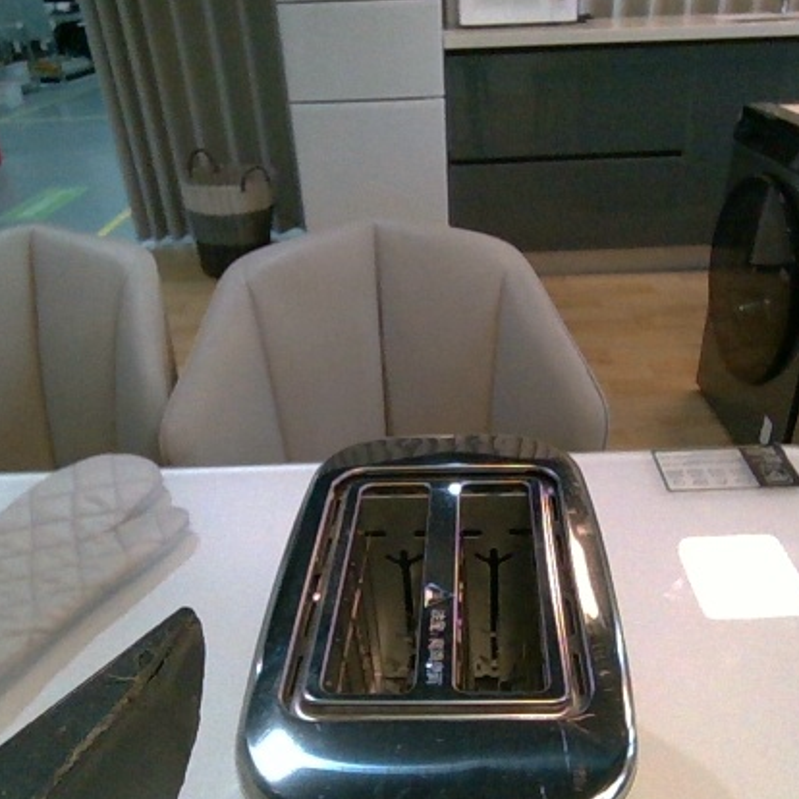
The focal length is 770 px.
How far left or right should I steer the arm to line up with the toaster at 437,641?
16 mm left.
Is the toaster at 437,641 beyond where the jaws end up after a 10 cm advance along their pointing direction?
Yes.
